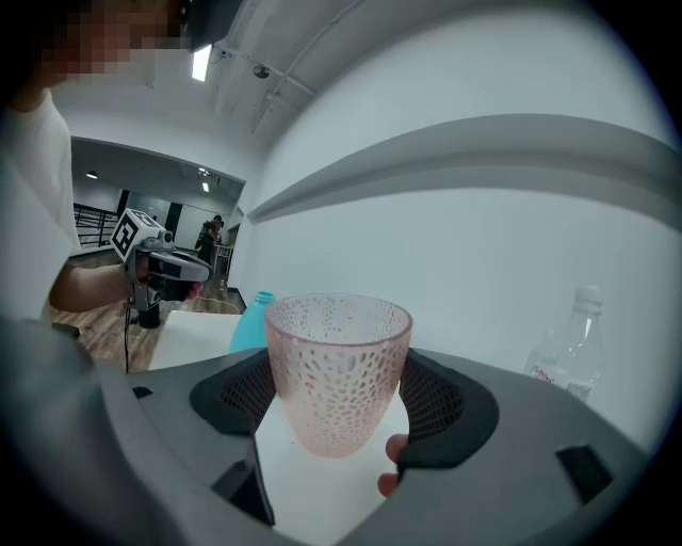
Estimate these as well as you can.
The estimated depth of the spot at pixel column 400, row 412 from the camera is 20 centimeters.
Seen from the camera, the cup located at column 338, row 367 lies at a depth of 6 centimeters.
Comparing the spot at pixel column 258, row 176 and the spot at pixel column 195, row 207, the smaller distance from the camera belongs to the spot at pixel column 258, row 176.
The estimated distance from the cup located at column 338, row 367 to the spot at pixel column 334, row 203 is 105 centimeters.
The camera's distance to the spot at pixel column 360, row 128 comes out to 66 centimeters.
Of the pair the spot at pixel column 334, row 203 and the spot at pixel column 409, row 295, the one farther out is the spot at pixel column 334, row 203.
